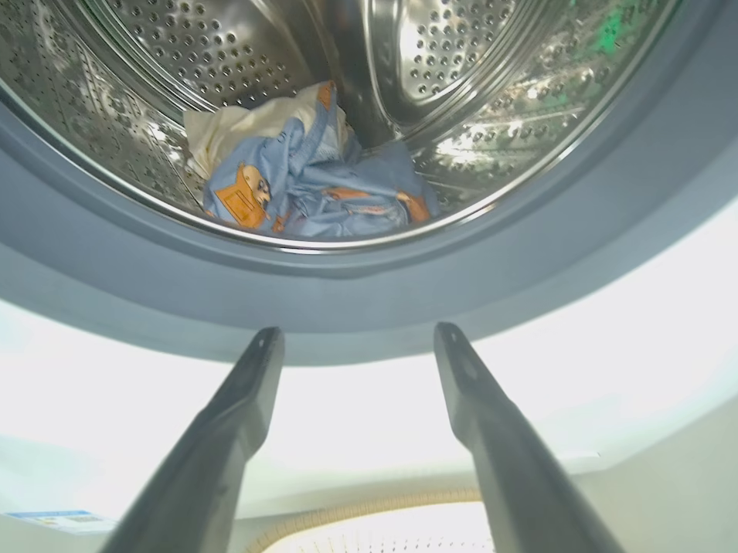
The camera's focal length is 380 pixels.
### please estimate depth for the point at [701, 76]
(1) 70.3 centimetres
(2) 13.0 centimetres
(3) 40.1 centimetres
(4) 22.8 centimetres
2

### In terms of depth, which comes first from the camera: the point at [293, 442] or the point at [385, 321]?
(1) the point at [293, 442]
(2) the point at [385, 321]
2

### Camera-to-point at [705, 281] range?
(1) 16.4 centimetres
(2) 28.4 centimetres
1

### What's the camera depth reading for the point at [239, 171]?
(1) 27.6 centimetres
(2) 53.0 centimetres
1

